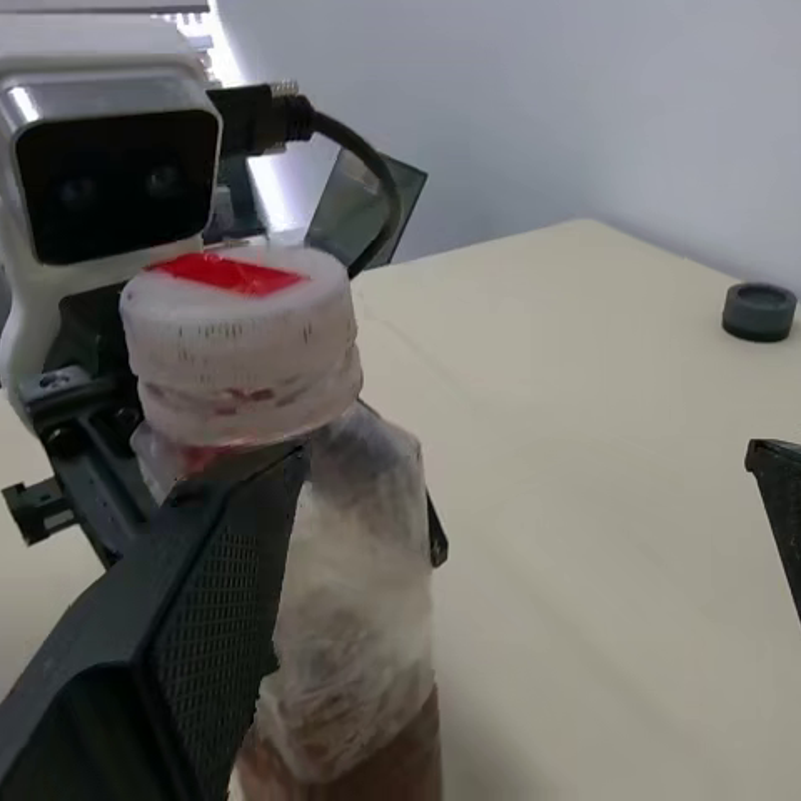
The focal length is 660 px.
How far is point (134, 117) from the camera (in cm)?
13.4
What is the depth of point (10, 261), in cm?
15.0
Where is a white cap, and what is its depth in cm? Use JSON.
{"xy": [239, 334], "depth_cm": 10.5}
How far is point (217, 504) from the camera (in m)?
0.073
